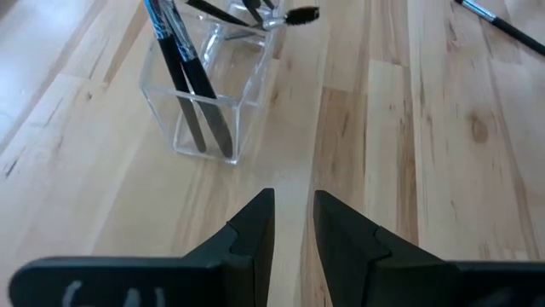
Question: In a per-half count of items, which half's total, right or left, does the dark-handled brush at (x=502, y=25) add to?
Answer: right

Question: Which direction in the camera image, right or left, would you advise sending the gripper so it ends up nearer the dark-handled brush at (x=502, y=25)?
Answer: right

